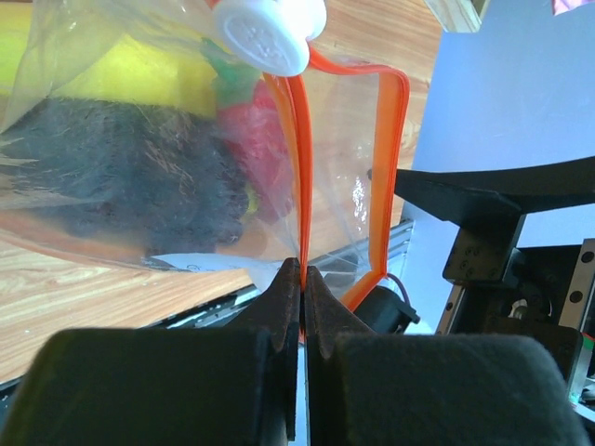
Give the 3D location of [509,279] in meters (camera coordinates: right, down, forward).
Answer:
(0.115, 0.029, 0.200)

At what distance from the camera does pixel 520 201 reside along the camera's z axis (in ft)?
0.612

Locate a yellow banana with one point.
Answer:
[140, 78]

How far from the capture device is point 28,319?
0.882 feet

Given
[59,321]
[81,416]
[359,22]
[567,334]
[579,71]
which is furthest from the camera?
[579,71]

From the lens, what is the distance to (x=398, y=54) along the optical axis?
51.3 cm

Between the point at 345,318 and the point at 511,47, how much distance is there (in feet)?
2.153

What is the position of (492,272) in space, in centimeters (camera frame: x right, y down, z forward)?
(10.8, 2.7, 20.7)

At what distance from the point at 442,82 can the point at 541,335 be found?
0.596 metres

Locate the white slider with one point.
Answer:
(271, 32)

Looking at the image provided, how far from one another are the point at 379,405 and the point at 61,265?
0.310m

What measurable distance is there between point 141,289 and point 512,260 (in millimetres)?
299

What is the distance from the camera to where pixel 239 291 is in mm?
435

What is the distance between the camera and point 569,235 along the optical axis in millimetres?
556

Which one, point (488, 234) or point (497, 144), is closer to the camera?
point (488, 234)

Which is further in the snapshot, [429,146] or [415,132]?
[429,146]

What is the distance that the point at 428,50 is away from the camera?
56.9 cm

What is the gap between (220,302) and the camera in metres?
0.418

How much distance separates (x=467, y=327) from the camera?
0.731 feet
